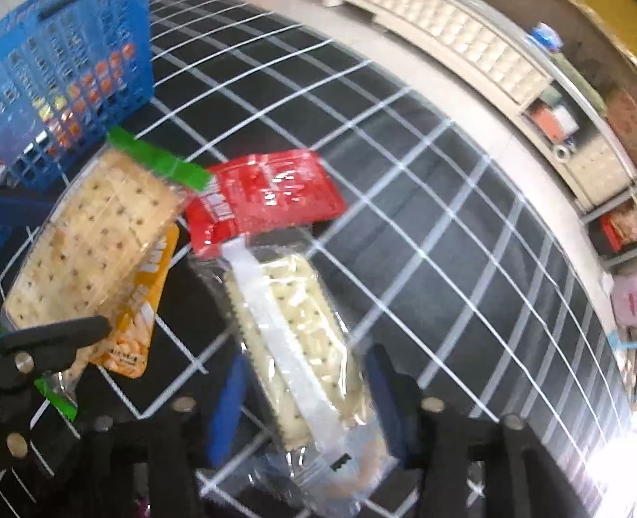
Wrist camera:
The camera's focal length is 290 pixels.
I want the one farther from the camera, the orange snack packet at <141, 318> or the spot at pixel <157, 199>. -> Farther: the orange snack packet at <141, 318>
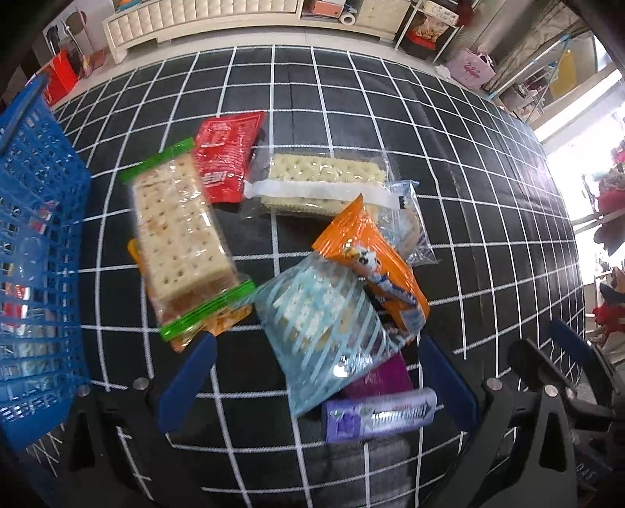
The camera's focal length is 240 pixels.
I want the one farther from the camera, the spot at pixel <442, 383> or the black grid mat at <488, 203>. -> Farther: the black grid mat at <488, 203>
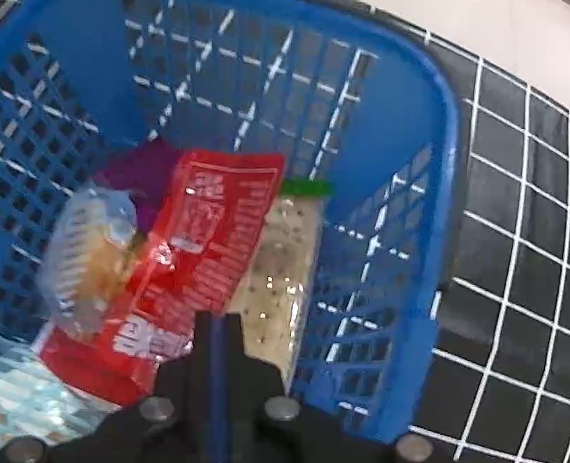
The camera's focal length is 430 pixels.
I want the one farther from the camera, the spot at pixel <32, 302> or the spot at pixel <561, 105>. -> Farther: the spot at pixel <561, 105>
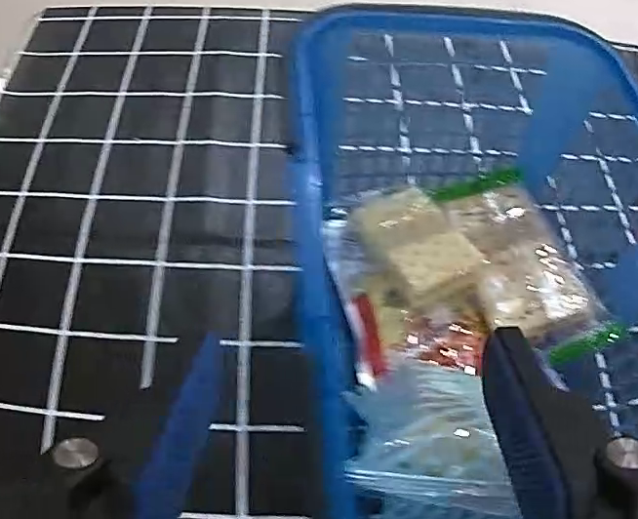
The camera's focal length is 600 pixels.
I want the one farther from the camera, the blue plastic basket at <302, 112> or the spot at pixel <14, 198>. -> Farther: the spot at pixel <14, 198>
